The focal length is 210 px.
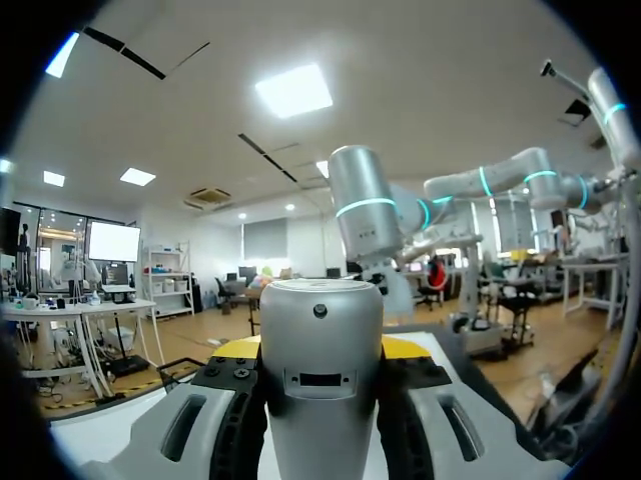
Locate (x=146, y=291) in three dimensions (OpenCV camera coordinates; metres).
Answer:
(-3.742, 0.926, 3.206)

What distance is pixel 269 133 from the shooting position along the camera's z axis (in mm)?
2272

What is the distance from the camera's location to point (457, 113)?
5.816 ft

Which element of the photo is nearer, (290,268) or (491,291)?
(491,291)

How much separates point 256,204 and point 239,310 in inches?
104.03

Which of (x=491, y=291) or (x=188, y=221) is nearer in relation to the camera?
(x=491, y=291)

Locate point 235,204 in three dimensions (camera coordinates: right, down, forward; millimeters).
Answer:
(-2105, -1012, 4619)

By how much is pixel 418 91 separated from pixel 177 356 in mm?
3942

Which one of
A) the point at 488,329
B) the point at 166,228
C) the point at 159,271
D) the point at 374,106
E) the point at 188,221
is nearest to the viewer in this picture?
the point at 488,329

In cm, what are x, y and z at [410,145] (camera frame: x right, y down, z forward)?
(122.5, -147.7, 264.4)

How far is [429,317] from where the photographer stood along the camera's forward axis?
315.4 centimetres

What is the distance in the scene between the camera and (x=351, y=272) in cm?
521.3

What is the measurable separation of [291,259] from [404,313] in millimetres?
5281

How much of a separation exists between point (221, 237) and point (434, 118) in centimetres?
579.6

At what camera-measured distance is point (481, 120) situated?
1.767 m

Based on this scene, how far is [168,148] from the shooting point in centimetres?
202.9

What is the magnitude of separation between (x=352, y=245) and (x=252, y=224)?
579.5 cm

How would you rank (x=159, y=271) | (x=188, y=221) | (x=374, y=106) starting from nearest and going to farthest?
(x=374, y=106) → (x=159, y=271) → (x=188, y=221)

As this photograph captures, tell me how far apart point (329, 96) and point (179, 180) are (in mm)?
2936

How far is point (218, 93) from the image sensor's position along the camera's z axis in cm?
143.0

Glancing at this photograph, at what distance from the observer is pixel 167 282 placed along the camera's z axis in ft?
11.732

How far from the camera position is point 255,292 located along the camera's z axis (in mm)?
2241

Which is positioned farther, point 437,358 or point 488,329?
point 488,329
